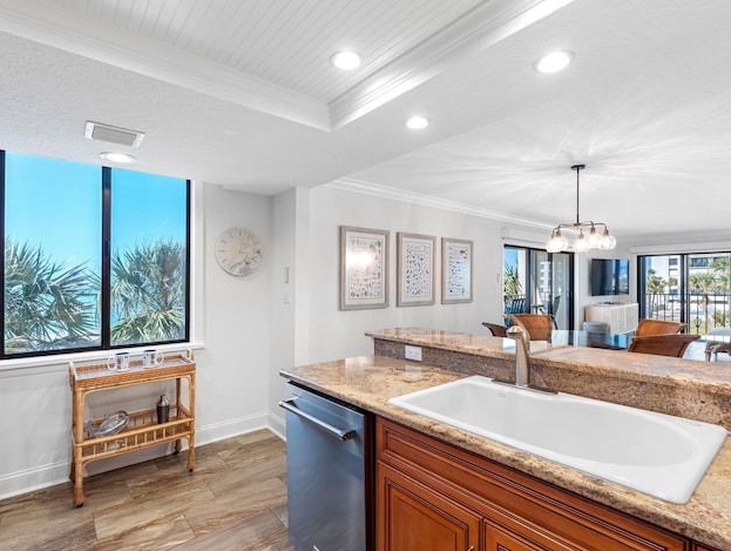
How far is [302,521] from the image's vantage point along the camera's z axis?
1922 millimetres

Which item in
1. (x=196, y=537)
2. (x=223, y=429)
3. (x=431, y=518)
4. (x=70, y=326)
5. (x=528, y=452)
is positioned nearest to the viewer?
(x=528, y=452)

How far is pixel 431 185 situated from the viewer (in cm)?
389

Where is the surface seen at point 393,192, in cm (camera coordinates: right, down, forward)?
(29, -85, 401)

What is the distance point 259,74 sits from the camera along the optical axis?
5.81 ft

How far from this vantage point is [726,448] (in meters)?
1.11

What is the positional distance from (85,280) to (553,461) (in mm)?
3196

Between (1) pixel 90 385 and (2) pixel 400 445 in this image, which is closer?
(2) pixel 400 445

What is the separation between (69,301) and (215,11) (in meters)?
2.45

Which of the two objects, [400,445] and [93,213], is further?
[93,213]

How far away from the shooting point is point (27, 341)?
106 inches

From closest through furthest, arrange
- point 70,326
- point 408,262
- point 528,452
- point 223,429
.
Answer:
point 528,452
point 70,326
point 223,429
point 408,262

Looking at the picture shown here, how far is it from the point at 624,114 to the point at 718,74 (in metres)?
0.50

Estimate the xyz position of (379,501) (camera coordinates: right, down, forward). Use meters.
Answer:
(0.06, 0.88, 1.53)

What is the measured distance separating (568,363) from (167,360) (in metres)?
2.75

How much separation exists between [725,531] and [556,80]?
1.50m

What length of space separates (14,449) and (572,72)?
380 centimetres

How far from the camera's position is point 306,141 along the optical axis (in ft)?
7.39

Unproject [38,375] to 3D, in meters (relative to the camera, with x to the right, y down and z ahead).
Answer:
(-2.21, 0.67, 2.65)

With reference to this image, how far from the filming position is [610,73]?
1582 millimetres

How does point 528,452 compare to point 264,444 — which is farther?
point 264,444

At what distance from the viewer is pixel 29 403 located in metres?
2.63

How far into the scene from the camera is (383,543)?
4.99 ft
